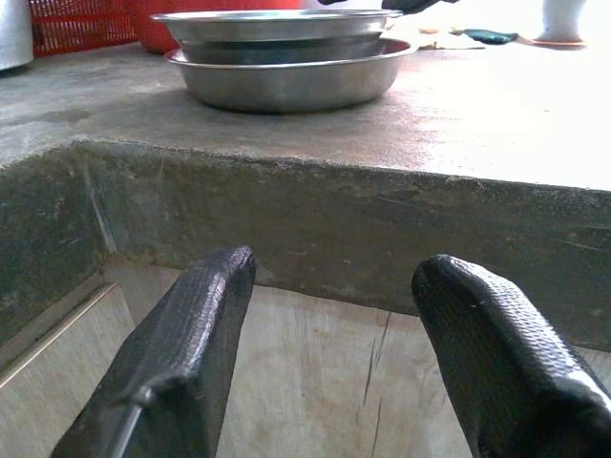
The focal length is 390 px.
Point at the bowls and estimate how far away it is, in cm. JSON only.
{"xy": [286, 67], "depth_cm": 20.1}
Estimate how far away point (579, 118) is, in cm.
22.0
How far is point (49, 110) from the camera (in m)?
0.263
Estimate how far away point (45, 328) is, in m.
0.203
